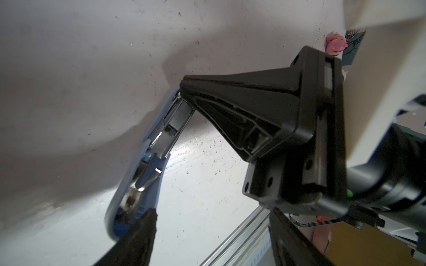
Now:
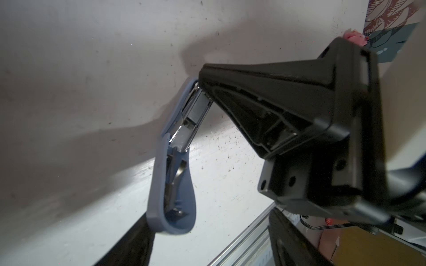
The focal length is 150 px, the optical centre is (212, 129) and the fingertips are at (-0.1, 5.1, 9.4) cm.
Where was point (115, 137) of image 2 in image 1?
[95, 147]
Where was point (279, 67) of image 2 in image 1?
[253, 76]
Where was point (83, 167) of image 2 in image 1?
[62, 178]
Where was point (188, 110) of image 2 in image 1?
[170, 117]
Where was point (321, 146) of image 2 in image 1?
[292, 148]
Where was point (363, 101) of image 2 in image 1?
[327, 105]
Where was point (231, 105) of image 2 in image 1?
[212, 112]
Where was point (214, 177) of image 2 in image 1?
[200, 181]
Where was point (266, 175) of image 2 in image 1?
[249, 177]
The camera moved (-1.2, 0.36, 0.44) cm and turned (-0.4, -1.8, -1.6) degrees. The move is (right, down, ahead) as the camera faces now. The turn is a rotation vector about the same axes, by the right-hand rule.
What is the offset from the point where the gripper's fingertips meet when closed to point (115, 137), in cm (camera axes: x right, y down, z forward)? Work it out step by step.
In image 1: (95, 147)
Lens distortion: small
Corrected for the turn = (95, 147) rotated by (0.4, 1.8, 1.6) degrees = (102, 142)
Disparity in x = 102 - 115 = -13 px
Pixels from centre = 102 - 212 = -110 px
Depth = (focal length · move right - pixels from centre · move ahead) / disparity = (150 · (-1.2) - (-110) · 0.44) / (-13) = (-180 - (-48.4)) / (-13) = -131.6 / (-13) = 10.1 cm
Right of the camera = (x - centre x) · depth / focal length = (115 - 212) · 10.1 / 150 = -6.5 cm
Down from the camera = (y - centre y) · depth / focal length = (137 - 129) · 10.1 / 150 = 0.5 cm
Offset = (right, down, depth) - fingertips = (-6.5, 0.5, 10.1) - (-0.1, 5.1, 9.4) = (-6.4, -4.6, 0.7) cm
Would closing now pinch that exact spot? no
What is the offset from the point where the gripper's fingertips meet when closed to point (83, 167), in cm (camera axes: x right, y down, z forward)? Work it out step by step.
In image 1: (62, 178)
Lens distortion: small
Corrected for the turn = (62, 178) rotated by (0.4, 1.8, 1.6) degrees = (70, 171)
Disparity in x = 70 - 83 = -13 px
Pixels from centre = 70 - 212 = -142 px
Depth = (focal length · move right - pixels from centre · move ahead) / disparity = (150 · (-1.2) - (-142) · 0.44) / (-13) = (-180 - (-62.48)) / (-13) = -117.52 / (-13) = 9.0 cm
Right of the camera ≈ -7.7 cm
Down from the camera ≈ 2.1 cm
Offset = (right, down, depth) - fingertips = (-7.7, 2.1, 9.0) - (-0.1, 5.1, 9.4) = (-7.6, -3.0, -0.4) cm
Would closing now pinch that exact spot? no
